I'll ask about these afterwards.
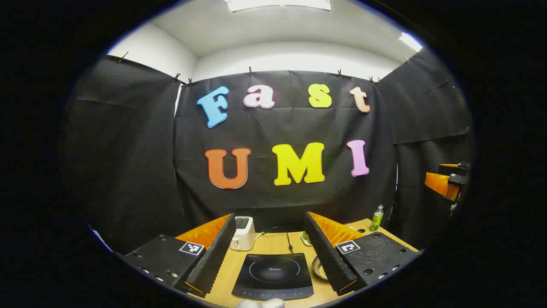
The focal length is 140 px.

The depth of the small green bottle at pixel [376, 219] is 55cm.
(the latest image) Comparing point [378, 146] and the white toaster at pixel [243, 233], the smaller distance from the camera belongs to the white toaster at pixel [243, 233].
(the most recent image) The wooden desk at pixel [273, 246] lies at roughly 60cm from the camera.
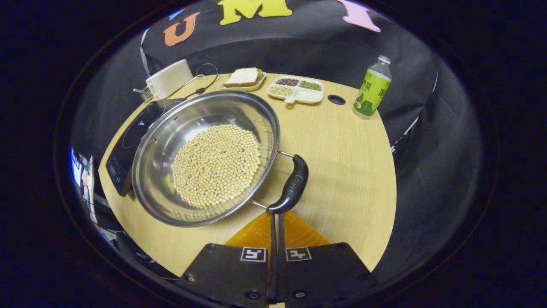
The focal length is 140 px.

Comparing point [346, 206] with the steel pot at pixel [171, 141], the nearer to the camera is point [346, 206].
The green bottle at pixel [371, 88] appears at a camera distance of 22cm.
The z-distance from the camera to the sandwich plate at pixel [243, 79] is 38cm.
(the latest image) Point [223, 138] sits 27cm from the camera.
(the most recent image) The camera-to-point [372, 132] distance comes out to 28cm.
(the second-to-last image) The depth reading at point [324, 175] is 87cm.
